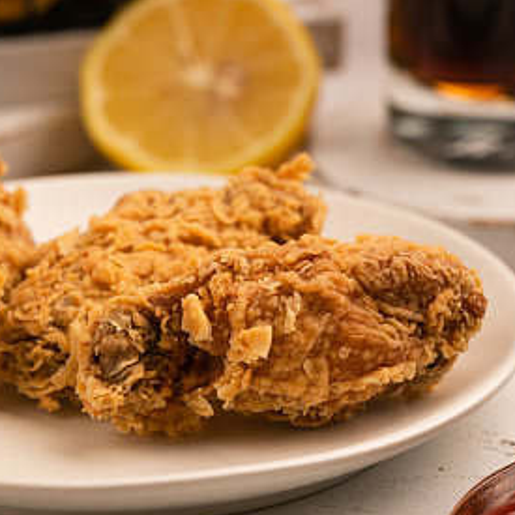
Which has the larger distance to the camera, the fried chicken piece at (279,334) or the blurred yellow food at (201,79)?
The blurred yellow food
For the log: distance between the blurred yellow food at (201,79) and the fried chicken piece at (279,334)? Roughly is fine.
235 mm
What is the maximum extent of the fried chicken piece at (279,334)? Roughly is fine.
85 mm
